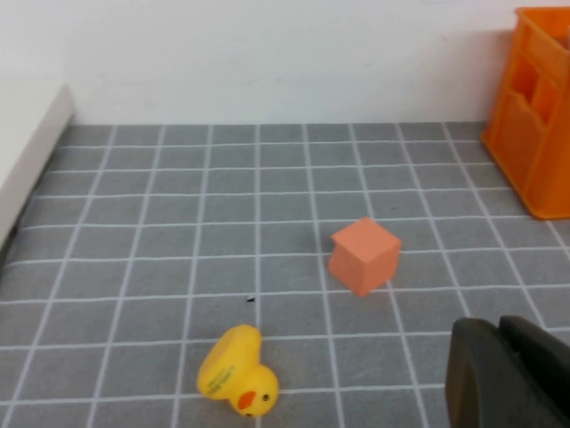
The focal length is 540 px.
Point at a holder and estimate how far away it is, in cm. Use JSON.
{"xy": [540, 116], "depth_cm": 45.8}
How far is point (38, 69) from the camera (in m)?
0.56
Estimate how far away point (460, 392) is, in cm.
10.4
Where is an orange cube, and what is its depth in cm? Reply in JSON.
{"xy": [363, 255], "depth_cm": 38.6}
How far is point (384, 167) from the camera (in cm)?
53.8
